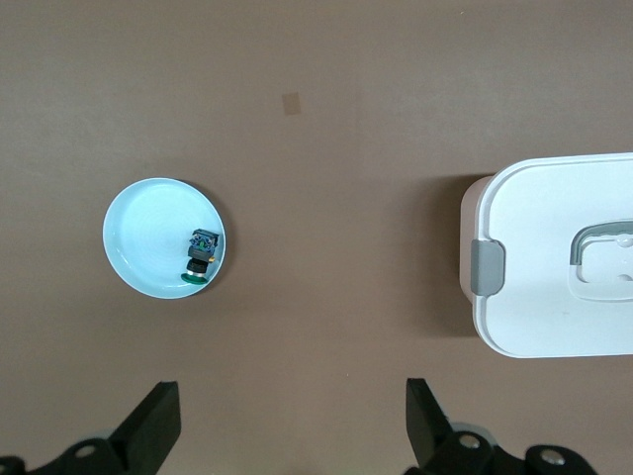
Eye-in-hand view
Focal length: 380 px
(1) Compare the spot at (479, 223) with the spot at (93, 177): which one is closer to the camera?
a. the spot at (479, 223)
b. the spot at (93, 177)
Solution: a. the spot at (479, 223)
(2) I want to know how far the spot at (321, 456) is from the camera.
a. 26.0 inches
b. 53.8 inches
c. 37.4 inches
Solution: a. 26.0 inches
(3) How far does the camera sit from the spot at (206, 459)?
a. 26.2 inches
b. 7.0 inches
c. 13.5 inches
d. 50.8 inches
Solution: a. 26.2 inches
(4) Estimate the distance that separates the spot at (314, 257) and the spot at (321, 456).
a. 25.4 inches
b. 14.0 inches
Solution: b. 14.0 inches
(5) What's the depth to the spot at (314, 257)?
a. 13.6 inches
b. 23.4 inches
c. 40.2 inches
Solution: b. 23.4 inches
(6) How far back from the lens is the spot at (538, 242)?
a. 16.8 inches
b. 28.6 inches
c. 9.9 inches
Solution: a. 16.8 inches
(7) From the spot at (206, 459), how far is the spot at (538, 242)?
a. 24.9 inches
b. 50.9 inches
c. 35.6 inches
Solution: a. 24.9 inches
